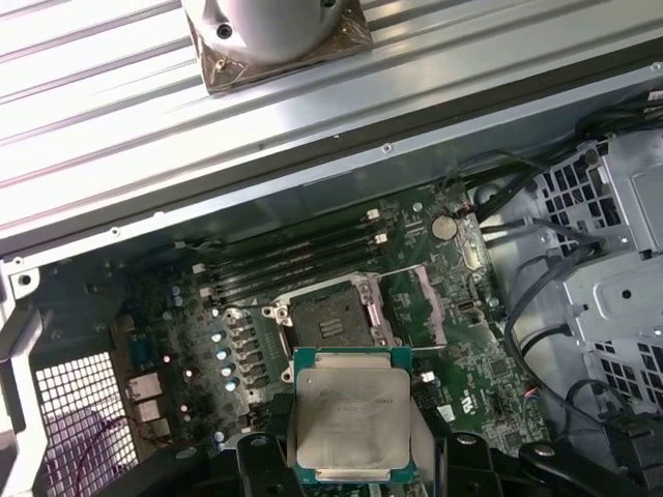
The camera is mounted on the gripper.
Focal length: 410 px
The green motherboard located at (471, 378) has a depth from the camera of 13.2 in.
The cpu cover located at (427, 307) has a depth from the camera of 13.4 in.
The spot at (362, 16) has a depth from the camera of 14.7 in.
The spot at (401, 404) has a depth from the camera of 6.0 in.
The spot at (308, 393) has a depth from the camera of 6.1 in.
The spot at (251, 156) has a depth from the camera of 14.8 in.
